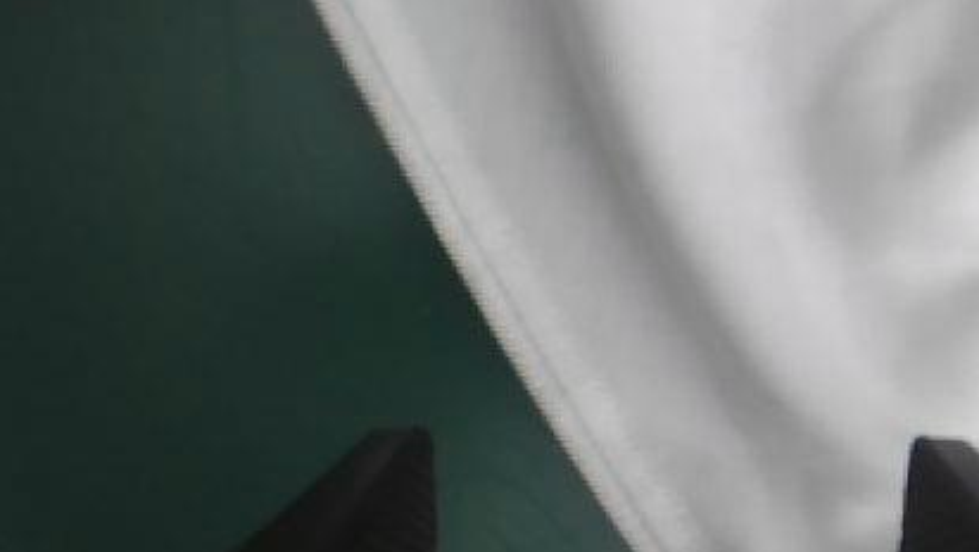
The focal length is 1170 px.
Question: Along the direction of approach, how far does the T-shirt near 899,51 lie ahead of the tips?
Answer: About 3.0 inches.

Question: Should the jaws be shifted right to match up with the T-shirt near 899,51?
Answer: Yes

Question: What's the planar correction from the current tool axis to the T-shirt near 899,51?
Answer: 1.4 inches right; 1.2 inches up.

